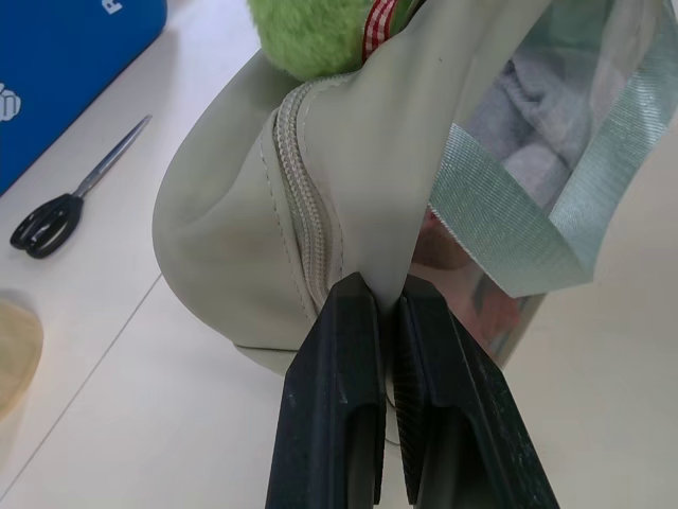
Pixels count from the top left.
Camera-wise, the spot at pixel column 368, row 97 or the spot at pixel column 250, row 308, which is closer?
the spot at pixel column 368, row 97
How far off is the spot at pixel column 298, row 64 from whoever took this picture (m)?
Roughly 0.110 m.
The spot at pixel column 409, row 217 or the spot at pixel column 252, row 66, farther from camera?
It's the spot at pixel column 252, row 66.
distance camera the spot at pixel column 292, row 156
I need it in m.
Close to 0.100 m.
